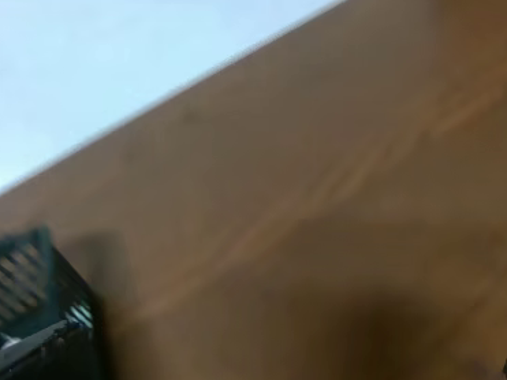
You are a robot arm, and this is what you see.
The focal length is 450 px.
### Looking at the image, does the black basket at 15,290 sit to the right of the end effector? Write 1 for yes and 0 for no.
0

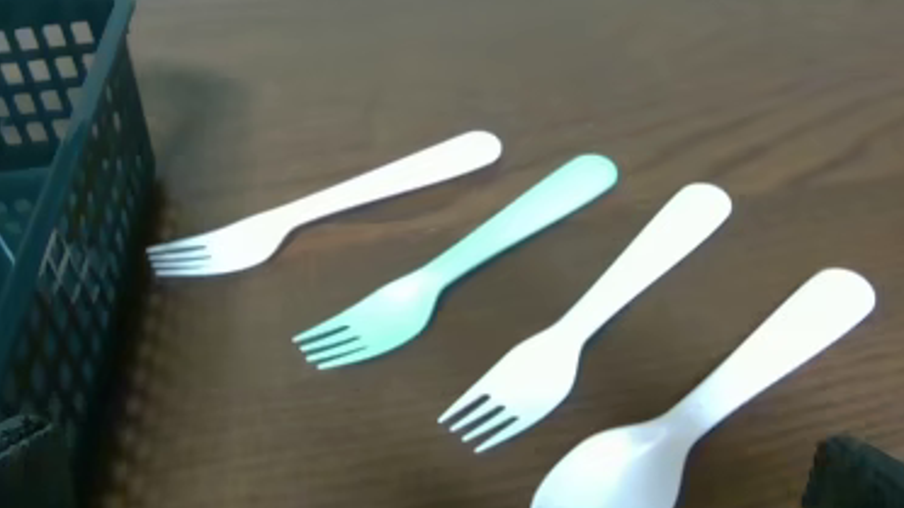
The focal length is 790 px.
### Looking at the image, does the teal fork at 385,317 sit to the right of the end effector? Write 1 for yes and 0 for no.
0

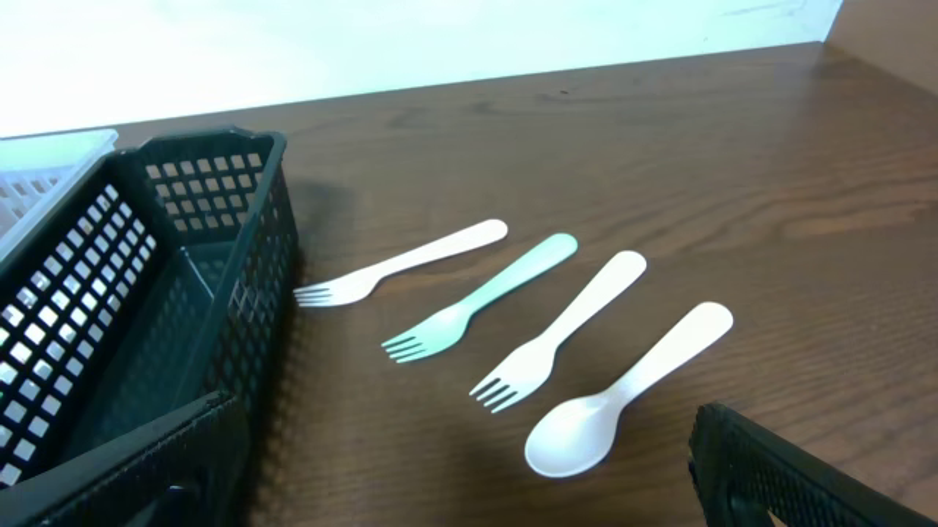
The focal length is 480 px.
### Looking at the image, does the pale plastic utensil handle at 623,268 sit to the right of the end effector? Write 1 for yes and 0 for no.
1

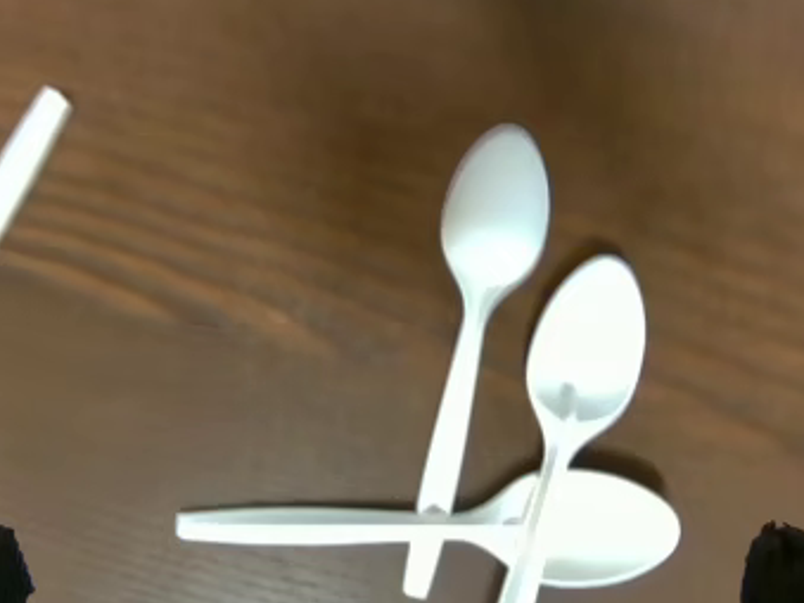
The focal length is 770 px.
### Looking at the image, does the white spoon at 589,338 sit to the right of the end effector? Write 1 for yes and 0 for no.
1

